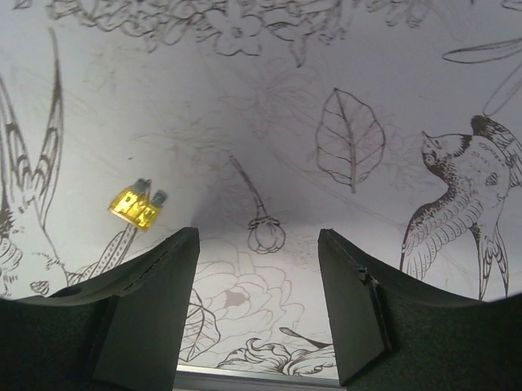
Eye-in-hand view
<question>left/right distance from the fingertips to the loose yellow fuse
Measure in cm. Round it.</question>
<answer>left: 5 centimeters</answer>
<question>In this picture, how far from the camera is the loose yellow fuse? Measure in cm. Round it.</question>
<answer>roughly 14 centimeters</answer>
